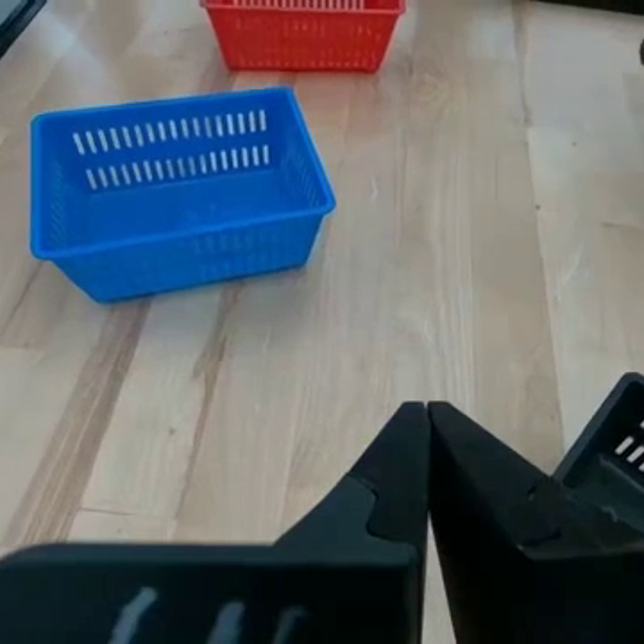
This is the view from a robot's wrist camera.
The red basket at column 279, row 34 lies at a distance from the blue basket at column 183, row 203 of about 16.2 cm.
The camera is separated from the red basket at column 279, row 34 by 43.5 cm.
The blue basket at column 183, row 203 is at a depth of 37.3 cm.
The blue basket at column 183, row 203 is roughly 14.9 cm across.
